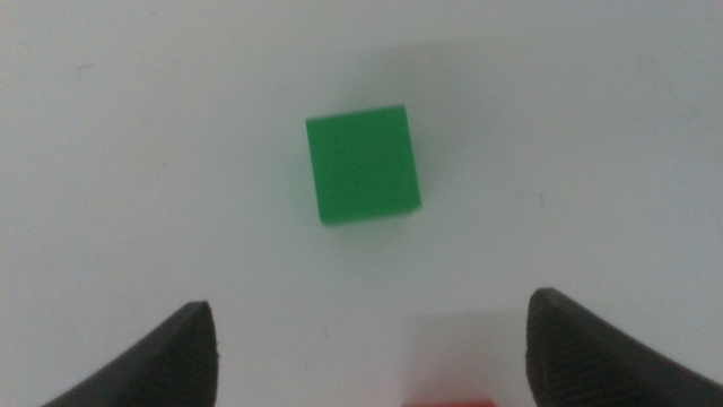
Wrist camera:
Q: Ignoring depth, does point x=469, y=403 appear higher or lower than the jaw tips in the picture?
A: lower
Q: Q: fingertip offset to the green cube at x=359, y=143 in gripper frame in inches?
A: left by 0 inches / up by 0 inches / forward by 6 inches
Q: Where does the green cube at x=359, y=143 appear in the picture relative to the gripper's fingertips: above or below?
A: above
